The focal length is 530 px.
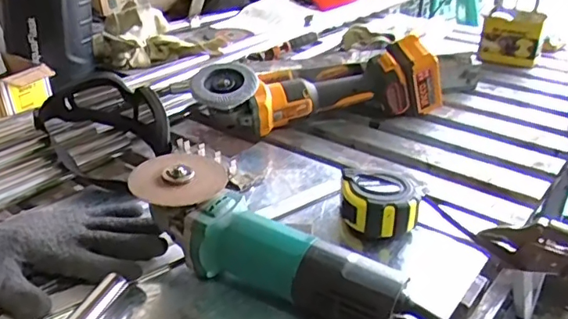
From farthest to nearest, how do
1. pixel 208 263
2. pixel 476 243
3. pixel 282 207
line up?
1. pixel 282 207
2. pixel 476 243
3. pixel 208 263

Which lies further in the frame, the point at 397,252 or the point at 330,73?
the point at 330,73

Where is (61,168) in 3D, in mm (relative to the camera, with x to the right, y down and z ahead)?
(-270, 11, 643)

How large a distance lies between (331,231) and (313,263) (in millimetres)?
159

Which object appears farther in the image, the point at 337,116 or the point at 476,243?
the point at 337,116

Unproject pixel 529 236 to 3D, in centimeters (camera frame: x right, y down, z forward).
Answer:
(24.3, 7.6, 52.5)

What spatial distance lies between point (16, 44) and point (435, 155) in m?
0.666

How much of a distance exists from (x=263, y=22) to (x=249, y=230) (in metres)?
0.848

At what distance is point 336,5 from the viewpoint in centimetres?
134.9

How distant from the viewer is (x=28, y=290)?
44.8 cm

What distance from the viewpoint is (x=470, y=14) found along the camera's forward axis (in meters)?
1.788

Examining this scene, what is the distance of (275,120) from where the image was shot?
76.1 cm

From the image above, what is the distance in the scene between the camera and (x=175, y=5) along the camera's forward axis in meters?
1.342

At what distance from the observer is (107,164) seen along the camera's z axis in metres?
0.696

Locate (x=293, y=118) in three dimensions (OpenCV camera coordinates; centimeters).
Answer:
(1.4, -6.0, 77.7)

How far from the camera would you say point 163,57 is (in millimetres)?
1002

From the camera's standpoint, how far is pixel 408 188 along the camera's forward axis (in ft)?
1.823

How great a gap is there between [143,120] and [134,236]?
255mm

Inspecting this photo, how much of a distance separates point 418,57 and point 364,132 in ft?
0.439

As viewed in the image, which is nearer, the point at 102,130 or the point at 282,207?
the point at 282,207

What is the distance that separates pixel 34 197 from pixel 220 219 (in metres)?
0.287

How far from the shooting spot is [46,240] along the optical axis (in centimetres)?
49.8

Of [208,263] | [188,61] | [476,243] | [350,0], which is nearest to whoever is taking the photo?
[208,263]
